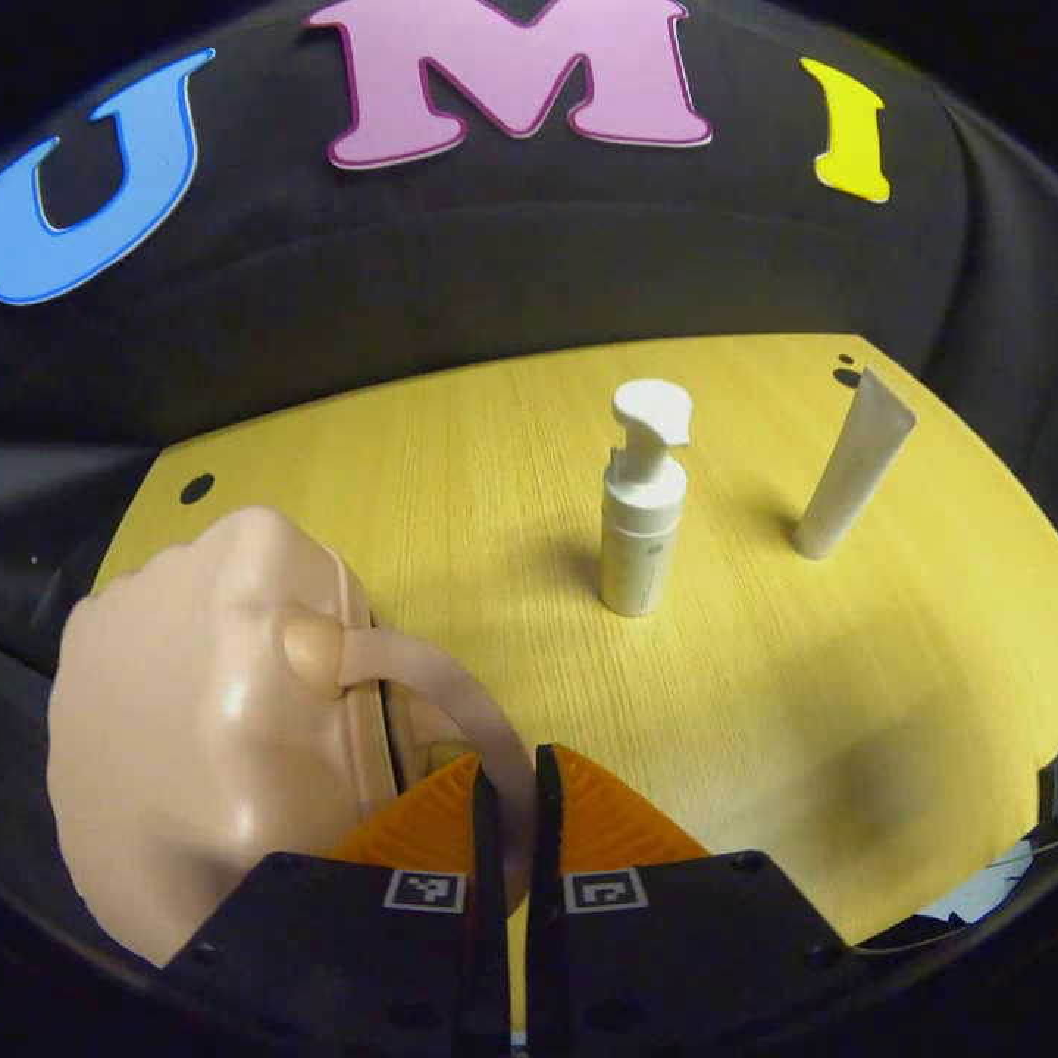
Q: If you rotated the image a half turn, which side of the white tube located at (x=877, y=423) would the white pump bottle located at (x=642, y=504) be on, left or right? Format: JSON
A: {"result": "right"}
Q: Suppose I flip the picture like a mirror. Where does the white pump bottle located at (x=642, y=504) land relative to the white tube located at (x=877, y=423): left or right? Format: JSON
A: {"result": "right"}
